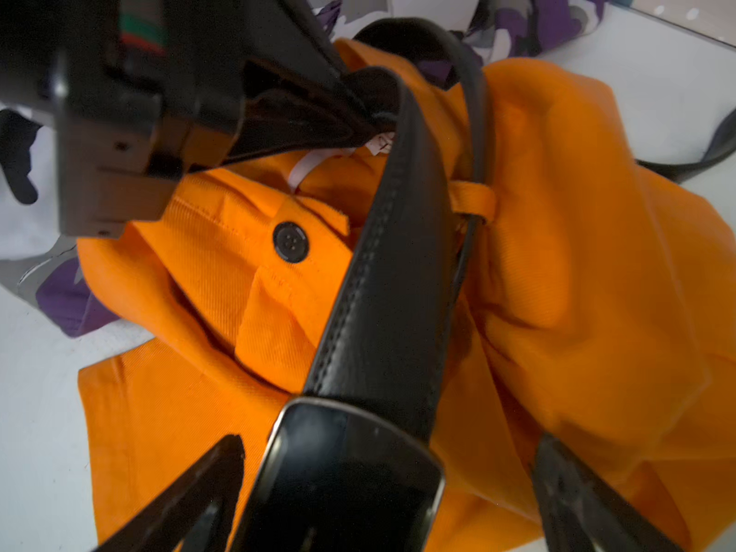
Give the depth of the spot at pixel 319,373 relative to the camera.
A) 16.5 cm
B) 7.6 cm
B
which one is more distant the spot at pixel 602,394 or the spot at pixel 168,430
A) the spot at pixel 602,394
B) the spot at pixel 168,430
B
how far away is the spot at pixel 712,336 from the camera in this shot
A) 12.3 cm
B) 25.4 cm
A
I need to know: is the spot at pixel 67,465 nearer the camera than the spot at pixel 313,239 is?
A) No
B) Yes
A
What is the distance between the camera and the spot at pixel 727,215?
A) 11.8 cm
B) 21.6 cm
B
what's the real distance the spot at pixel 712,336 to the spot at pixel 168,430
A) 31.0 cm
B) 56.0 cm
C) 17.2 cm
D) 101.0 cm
A
